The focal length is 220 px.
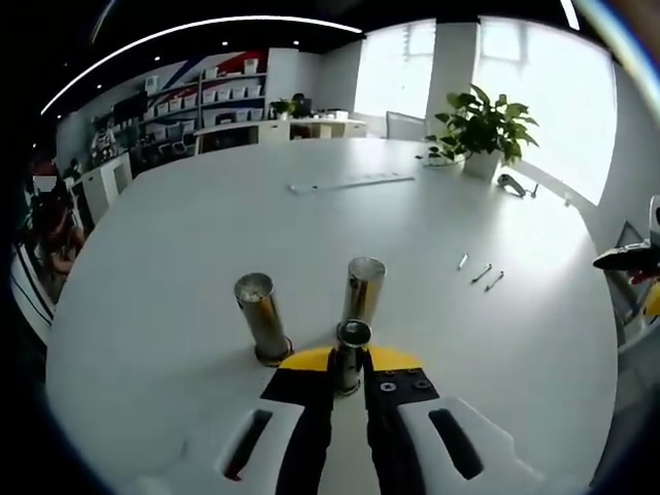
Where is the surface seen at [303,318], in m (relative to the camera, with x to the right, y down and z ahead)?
(-0.032, 0.050, 0.158)

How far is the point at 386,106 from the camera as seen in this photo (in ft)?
9.697

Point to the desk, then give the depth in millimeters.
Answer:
(187,259), 192 millimeters

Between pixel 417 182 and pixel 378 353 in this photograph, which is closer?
pixel 378 353

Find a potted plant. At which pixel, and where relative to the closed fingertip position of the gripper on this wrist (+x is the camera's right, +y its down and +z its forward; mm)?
(480, 128), offset (464, -488, 445)

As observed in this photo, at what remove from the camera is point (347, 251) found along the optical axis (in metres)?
0.231

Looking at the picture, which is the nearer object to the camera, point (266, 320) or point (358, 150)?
point (266, 320)

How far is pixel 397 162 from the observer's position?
0.612 meters

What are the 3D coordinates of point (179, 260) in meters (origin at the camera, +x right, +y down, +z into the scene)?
(-0.182, 0.009, 0.189)

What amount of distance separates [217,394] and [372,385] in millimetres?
102

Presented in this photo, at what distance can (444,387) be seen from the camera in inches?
4.61

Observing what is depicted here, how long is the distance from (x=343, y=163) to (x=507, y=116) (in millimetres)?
648

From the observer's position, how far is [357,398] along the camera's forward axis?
0.112 m

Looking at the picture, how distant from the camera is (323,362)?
0.091 m

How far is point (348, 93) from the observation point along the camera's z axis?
11.582 ft

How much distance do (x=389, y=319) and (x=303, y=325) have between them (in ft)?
0.218

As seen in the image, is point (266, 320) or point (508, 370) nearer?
point (266, 320)

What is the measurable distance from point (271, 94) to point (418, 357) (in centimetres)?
534.7

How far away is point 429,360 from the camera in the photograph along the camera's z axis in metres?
0.135
